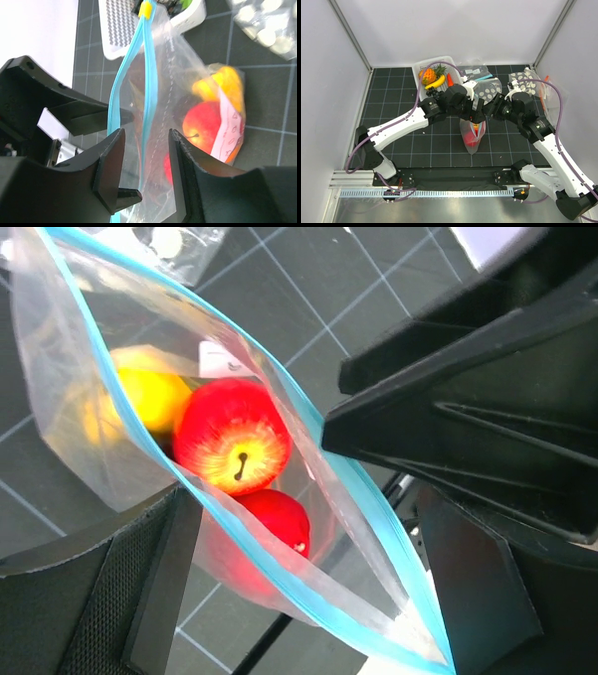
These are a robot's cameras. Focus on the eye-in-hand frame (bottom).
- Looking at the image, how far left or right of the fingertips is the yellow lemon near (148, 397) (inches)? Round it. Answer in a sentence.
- Compared with the fingertips, the yellow lemon near (148, 397) sits off to the side by 5 inches to the left.
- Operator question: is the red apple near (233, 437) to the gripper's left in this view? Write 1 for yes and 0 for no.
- 1
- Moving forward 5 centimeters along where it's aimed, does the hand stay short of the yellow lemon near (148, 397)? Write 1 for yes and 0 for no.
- 1
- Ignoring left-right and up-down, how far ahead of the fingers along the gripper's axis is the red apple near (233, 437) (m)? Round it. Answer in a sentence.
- The along-axis distance from the fingertips to the red apple near (233, 437) works out to 0.07 meters.
